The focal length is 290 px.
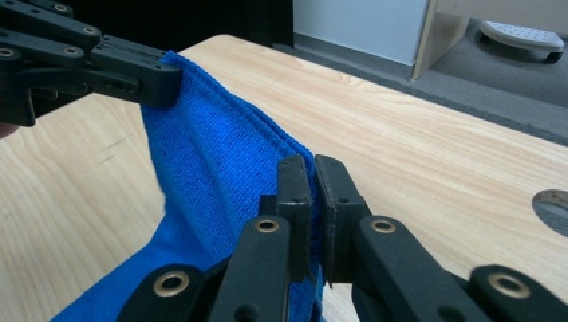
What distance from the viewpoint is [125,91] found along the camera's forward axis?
5.68 inches

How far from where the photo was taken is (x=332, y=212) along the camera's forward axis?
74 millimetres

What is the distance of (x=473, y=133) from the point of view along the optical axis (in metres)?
0.302

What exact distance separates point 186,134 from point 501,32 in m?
1.837

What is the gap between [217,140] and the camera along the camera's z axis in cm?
13.5

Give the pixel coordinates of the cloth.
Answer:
[206,175]

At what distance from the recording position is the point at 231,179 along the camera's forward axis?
118mm

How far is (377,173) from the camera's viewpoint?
0.908 ft

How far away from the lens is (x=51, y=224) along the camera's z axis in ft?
0.884

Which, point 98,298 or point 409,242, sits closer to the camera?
point 409,242

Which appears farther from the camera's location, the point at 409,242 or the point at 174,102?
the point at 174,102

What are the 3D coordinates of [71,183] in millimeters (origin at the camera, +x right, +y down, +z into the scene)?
(-224, 24, 305)

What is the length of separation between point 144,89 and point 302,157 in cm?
9.5

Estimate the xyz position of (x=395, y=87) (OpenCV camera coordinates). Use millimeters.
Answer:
(535, -346, 1381)

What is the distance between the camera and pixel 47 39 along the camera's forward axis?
0.130 m

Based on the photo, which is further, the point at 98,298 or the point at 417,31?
the point at 417,31

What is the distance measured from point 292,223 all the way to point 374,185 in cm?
20.9

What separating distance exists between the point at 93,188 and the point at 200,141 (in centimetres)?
21.9
